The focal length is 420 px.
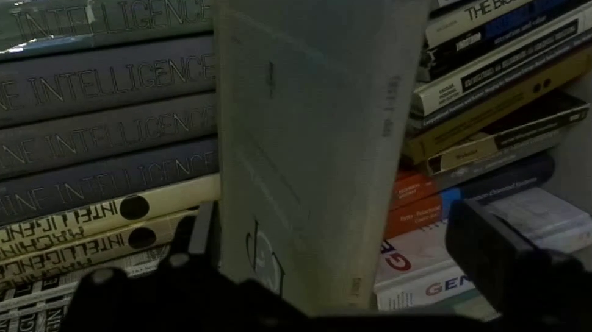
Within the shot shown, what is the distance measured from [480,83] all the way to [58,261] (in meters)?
0.413

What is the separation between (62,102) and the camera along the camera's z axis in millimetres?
272

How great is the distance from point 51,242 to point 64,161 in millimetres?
74

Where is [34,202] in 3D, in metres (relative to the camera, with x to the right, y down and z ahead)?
(-0.198, 0.028, 0.299)

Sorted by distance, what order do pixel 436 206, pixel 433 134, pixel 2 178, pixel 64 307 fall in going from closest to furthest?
pixel 2 178 < pixel 64 307 < pixel 433 134 < pixel 436 206

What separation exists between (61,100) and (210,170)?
0.412ft

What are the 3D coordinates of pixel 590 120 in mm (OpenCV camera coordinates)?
(323, -50, 498)

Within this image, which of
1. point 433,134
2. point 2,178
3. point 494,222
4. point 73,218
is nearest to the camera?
point 494,222

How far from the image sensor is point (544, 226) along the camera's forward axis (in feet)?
1.621

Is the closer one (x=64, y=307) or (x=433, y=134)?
(x=64, y=307)

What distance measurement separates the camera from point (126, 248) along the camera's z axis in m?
0.346

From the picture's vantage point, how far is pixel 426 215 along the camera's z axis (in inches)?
19.13

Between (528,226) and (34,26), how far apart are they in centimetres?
51.0

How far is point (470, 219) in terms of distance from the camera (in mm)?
151

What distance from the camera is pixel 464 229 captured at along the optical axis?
153mm

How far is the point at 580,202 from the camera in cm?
52.0

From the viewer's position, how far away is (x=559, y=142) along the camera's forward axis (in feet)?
1.733

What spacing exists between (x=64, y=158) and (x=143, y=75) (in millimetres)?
87

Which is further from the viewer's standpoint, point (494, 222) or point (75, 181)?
point (75, 181)

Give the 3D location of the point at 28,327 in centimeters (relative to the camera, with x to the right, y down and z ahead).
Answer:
(-21.9, 13.3, 32.3)

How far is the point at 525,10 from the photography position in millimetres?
413

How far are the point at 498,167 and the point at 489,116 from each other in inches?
3.26

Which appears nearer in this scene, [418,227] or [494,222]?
[494,222]
